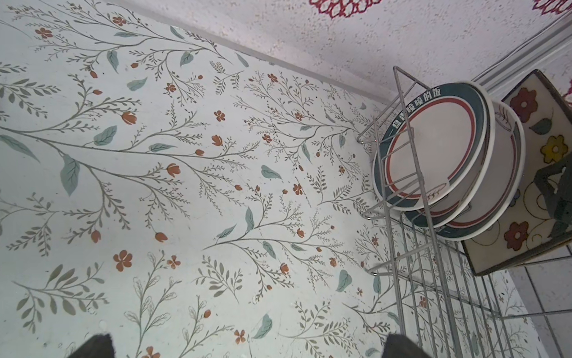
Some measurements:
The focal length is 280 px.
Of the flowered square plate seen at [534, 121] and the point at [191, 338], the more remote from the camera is the flowered square plate seen at [534, 121].
